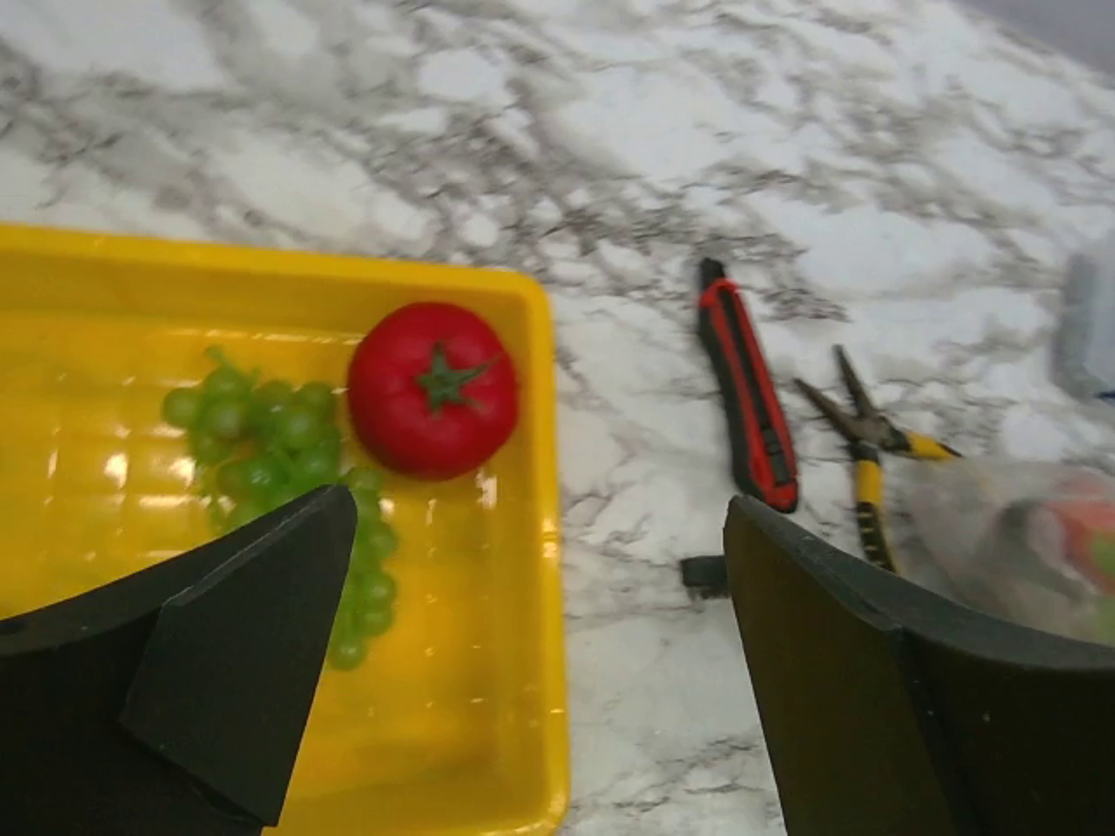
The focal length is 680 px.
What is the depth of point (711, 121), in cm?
46.0
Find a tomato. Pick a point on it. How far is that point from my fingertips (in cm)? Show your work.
Where the fingertips would meet: at (532, 512), depth ≈ 14.9 cm
Tomato: at (431, 373), depth ≈ 29.1 cm
Forward = object depth - fingertip depth = 29.1 - 14.9 = 14.2 cm
Right of the fingertips ≈ -4.9 cm
Down from the fingertips ≈ -4.1 cm
Straight-line distance = √(forward² + right² + down²) = √(14.2² + (-4.9)² + (-4.1)²) = 15.6 cm
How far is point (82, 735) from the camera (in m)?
0.066
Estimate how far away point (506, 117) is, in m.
0.409
